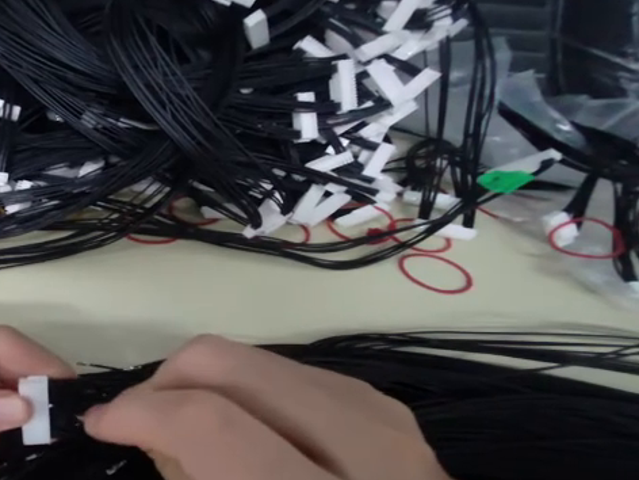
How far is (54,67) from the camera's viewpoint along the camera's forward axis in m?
0.186

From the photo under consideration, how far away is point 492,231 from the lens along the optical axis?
340mm

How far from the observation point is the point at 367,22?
10.74 inches

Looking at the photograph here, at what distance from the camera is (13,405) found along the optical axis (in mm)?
93

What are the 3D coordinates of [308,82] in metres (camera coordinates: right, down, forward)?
(-0.008, -0.112, 0.266)

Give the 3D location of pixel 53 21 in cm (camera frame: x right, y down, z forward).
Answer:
(-11.8, -14.2, 18.6)

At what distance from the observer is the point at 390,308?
248 millimetres

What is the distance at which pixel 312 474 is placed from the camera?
0.270ft

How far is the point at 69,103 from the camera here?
0.191 meters

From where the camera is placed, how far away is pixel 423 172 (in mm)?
367

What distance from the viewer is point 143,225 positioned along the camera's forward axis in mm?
214
